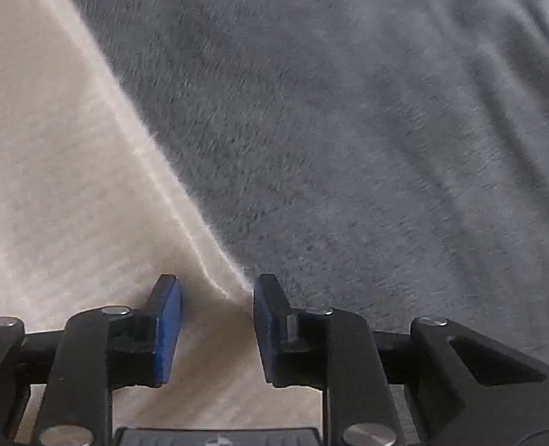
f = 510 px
nearest pick (pixel x=463, y=11, pixel x=326, y=263): pixel x=326, y=263
pixel x=32, y=200 depth from viewpoint: 5.6 inches
less depth (pixel x=148, y=347 vs pixel x=340, y=46): pixel x=148, y=347
pixel x=372, y=178 z distance from camera: 9.2 inches
viewer distance to pixel x=324, y=151: 9.1 inches
3D distance between pixel x=148, y=347 and pixel x=32, y=200: 2.9 inches
